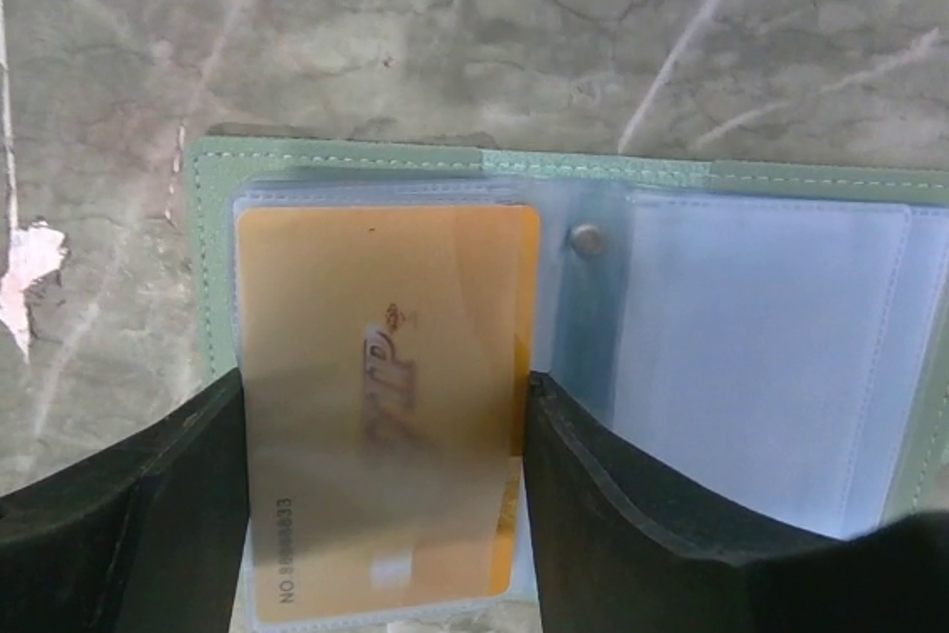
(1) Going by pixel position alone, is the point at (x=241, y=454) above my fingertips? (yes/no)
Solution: No
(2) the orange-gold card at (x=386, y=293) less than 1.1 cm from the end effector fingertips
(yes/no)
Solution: No
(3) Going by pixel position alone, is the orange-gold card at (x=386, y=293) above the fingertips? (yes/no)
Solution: Yes
